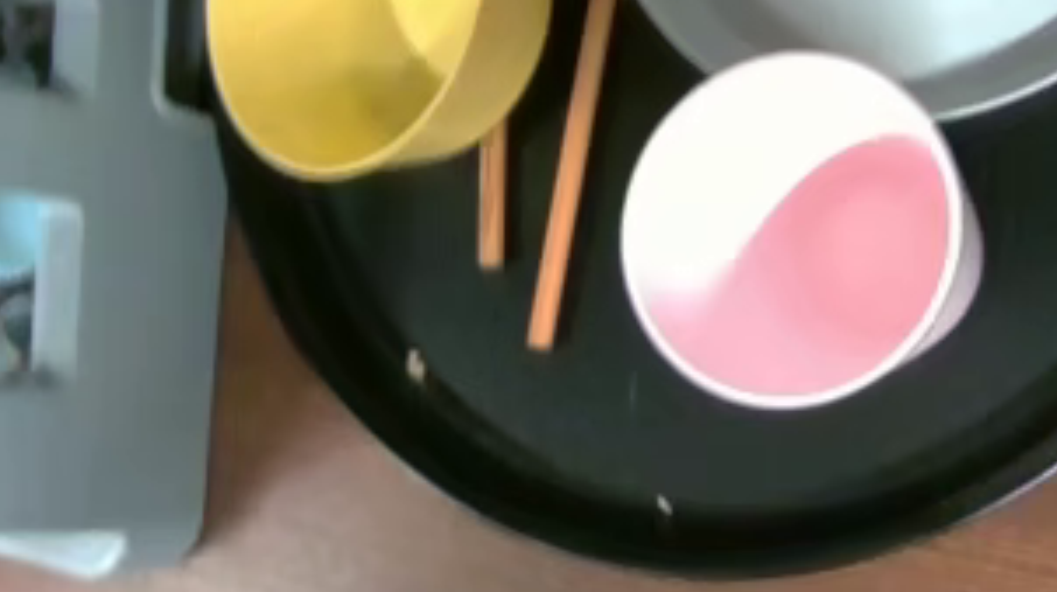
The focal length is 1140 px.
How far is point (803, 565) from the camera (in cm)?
31.3
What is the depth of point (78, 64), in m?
0.374
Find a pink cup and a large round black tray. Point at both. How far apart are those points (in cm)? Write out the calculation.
Pink cup: pixel (796, 211), depth ≈ 27.8 cm
Large round black tray: pixel (663, 481), depth ≈ 35.0 cm
Difference across the image ≈ 8.3 cm
Depth difference = 35.0 − 27.8 = 7.2 cm
Distance = √(difference across the image² + depth difference²) = √(8.3² + 7.2²) = 11.0 cm
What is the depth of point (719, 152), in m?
0.263
